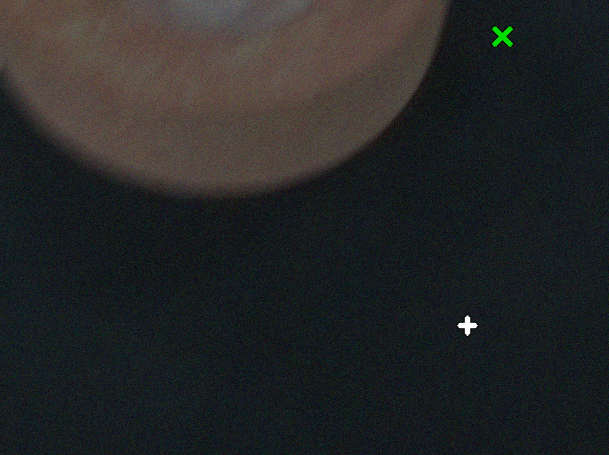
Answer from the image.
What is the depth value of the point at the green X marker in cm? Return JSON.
{"value_cm": 25.1}
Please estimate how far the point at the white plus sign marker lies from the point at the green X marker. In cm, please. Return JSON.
{"value_cm": 5.5}
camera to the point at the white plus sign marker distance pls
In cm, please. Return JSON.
{"value_cm": 22.9}
